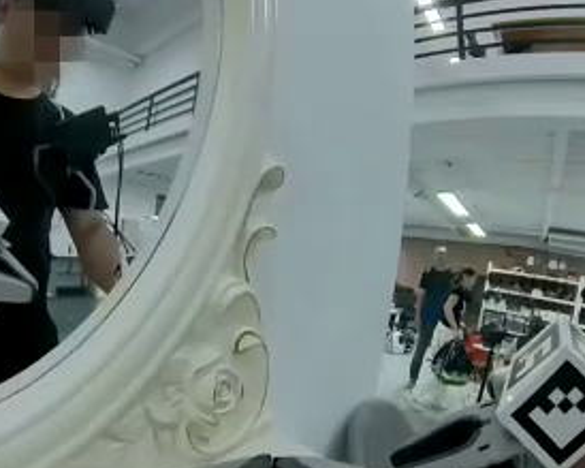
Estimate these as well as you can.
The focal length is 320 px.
**Question:** Let me know the depth of the point at (250, 246). (in centimetres) Number only.
**Answer:** 32

**Question:** Let me know the depth of the point at (75, 385). (in centimetres) Number only.
**Answer:** 17

**Question:** Let me know the depth of the point at (551, 434). (in centimetres) Number only.
**Answer:** 15

**Question:** Let me know the depth of the point at (103, 385). (in centimetres) Number only.
**Answer:** 18

**Question:** Let me know the depth of the point at (513, 142). (in centimetres) Number only.
**Answer:** 262

**Question:** Let me know the depth of the point at (238, 266). (in centimetres) Number only.
**Answer:** 31

